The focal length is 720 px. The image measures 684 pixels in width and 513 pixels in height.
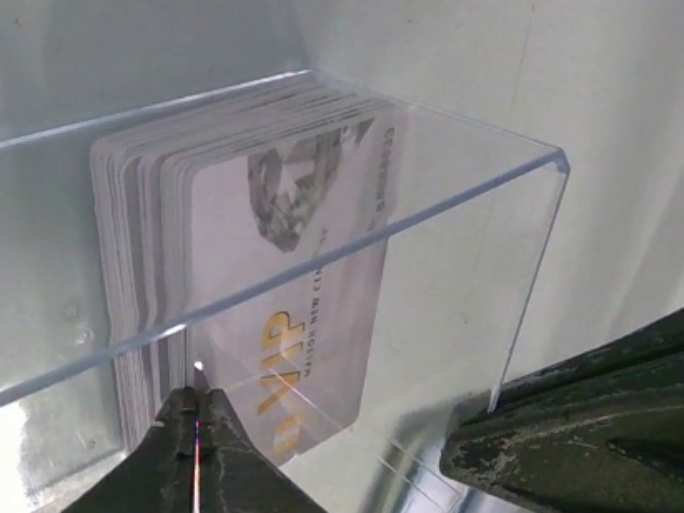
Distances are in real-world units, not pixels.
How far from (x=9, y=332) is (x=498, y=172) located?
16.7cm

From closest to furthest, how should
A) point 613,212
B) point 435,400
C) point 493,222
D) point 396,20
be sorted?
1. point 396,20
2. point 493,222
3. point 435,400
4. point 613,212

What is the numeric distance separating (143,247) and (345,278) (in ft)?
0.156

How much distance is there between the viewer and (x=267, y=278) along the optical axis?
141 millimetres

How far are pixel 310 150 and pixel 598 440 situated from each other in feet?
0.269

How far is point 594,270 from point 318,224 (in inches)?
9.46

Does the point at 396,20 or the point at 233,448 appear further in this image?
the point at 396,20

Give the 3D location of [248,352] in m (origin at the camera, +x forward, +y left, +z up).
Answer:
(0.148, 0.020, -0.020)

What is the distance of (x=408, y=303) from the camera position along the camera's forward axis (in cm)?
24.6

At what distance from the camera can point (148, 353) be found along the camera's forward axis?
0.150 metres

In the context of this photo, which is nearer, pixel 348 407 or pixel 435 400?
pixel 348 407

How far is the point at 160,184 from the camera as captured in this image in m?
0.124

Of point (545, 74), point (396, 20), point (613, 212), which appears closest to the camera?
point (396, 20)

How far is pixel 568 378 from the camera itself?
16.0 cm

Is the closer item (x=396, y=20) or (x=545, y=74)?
(x=396, y=20)

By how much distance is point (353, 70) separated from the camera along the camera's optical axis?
178 millimetres

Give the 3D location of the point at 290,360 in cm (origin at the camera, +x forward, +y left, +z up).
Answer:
(15.9, 1.2, -2.3)

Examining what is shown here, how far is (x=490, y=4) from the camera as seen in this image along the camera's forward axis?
20.6 centimetres

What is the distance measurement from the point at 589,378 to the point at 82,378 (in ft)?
0.357

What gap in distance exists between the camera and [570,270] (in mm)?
333

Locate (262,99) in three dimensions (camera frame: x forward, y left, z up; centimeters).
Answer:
(15.5, 1.7, 3.3)

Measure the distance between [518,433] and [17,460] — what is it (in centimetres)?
11.0

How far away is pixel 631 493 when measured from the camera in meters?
0.155
